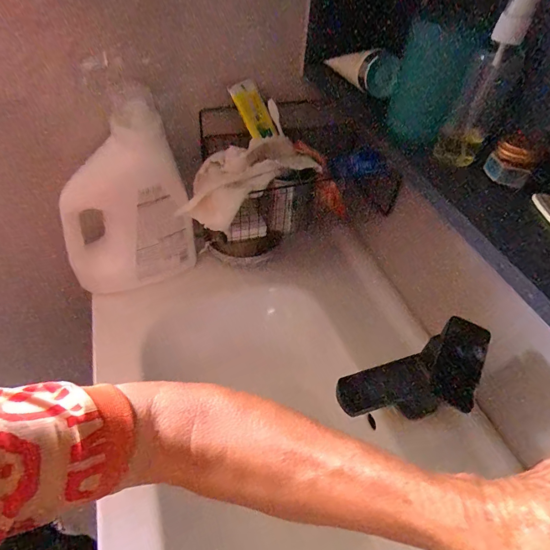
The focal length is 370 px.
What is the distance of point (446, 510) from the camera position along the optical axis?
0.154 m

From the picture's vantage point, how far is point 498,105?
32.2 cm

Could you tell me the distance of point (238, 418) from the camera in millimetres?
210

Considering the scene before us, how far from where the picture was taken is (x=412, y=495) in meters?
0.161

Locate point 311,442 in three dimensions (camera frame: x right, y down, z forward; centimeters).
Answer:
(1.9, 8.8, 19.3)

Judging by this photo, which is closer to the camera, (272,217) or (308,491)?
(308,491)

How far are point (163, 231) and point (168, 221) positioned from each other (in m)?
0.022

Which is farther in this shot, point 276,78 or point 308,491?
point 276,78

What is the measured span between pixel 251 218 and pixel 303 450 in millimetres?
363

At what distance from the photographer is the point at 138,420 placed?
0.699ft

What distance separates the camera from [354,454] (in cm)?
18.2

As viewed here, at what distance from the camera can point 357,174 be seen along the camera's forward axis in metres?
0.539

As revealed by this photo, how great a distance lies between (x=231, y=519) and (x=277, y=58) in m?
0.648

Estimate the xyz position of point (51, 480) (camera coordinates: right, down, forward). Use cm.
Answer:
(-10.8, 9.9, 17.8)

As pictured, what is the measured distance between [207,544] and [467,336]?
0.379 m

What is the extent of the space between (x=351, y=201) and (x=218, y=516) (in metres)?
0.460

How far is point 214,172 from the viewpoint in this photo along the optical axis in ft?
1.604

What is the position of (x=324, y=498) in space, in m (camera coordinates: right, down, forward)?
(0.024, 0.109, 0.179)

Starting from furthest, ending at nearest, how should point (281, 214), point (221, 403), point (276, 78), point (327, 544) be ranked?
point (276, 78) → point (281, 214) → point (327, 544) → point (221, 403)

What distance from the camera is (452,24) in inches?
16.92

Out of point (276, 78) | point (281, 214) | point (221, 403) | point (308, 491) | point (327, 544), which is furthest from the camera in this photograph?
point (276, 78)

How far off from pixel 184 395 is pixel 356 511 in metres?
0.115

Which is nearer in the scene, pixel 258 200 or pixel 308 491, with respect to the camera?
pixel 308 491
